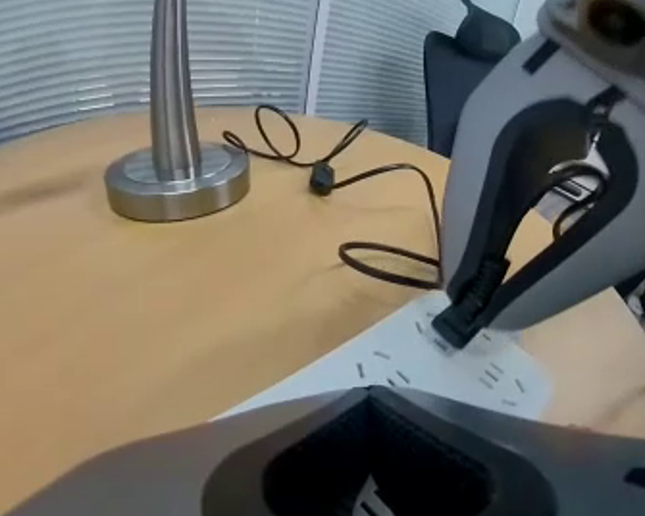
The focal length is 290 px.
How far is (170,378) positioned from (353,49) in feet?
3.149

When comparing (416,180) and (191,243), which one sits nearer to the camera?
(191,243)

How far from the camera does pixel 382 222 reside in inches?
11.10

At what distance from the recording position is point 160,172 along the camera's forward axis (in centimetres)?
25.5

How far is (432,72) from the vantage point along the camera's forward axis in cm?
71.8

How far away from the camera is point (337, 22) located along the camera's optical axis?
692mm

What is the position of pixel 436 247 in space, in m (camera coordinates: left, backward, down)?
(-0.106, -0.257, -0.010)

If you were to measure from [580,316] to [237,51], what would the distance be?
2.788 ft

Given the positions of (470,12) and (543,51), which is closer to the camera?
(543,51)

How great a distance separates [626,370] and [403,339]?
0.204 m

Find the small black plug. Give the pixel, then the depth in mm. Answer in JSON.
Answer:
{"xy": [447, 332], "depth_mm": 122}

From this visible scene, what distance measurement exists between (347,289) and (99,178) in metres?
0.326

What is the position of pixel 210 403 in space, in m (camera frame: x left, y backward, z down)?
(0.056, -0.133, 0.071)

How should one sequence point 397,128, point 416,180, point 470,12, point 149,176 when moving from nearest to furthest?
point 149,176 < point 416,180 < point 470,12 < point 397,128

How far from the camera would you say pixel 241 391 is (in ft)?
0.456

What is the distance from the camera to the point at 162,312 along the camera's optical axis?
0.566 ft

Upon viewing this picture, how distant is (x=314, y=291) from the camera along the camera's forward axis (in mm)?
199

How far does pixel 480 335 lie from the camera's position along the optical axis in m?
0.139
